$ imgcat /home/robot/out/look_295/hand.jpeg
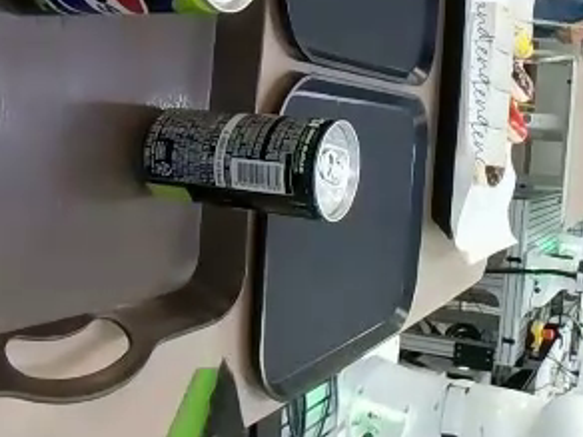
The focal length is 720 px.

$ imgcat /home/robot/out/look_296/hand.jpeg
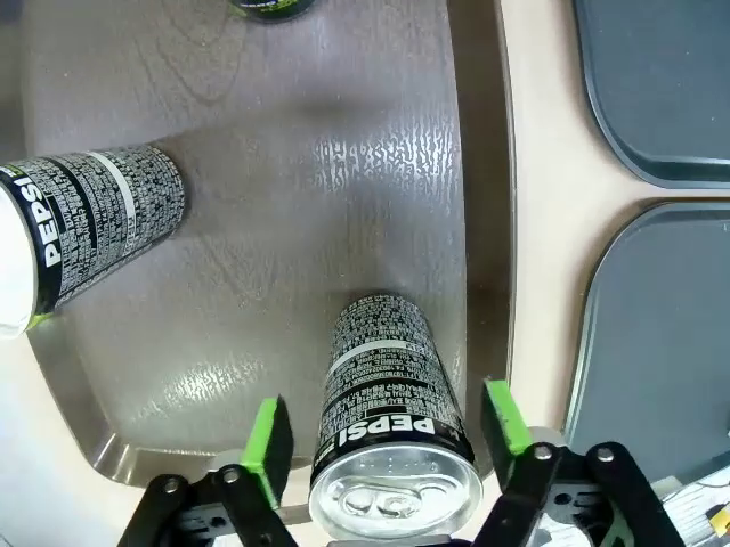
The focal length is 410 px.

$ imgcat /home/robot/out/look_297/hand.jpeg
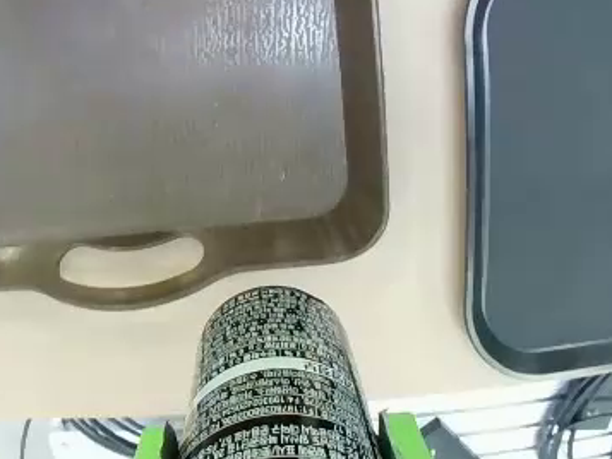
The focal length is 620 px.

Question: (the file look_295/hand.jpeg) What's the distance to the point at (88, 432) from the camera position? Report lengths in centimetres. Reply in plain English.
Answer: The camera is 39.6 cm from the point at (88, 432).

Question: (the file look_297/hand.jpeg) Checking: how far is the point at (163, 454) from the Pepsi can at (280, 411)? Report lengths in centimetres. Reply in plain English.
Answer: I'd say 2.9 cm.

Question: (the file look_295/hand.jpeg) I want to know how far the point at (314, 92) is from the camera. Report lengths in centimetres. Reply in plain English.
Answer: I'd estimate 57.9 cm.

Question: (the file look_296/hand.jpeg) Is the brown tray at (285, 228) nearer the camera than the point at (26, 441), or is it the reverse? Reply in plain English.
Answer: That would be the brown tray at (285, 228).

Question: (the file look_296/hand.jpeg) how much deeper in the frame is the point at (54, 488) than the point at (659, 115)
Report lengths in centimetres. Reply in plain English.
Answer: The gap is 11.7 cm.

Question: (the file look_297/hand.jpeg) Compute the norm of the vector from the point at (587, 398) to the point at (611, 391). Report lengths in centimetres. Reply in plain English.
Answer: Around 3.0 cm.

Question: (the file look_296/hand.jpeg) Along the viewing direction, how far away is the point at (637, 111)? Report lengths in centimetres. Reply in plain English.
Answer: It's roughly 17.8 cm from the lens.

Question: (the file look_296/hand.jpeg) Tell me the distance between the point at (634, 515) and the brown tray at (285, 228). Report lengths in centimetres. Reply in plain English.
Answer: approx 18.4 cm

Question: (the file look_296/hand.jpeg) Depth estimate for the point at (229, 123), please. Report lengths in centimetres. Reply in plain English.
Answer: I'd say 18.3 cm.

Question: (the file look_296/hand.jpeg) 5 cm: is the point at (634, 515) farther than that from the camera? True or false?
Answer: true

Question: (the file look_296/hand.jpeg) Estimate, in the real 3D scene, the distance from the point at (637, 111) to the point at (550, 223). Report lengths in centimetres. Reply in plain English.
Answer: Roughly 8.4 cm.

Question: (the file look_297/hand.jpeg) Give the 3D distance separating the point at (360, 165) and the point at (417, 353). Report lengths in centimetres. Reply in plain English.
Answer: Close to 12.8 cm.

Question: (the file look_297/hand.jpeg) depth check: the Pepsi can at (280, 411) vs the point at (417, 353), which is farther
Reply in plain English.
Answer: The point at (417, 353), I'd say.

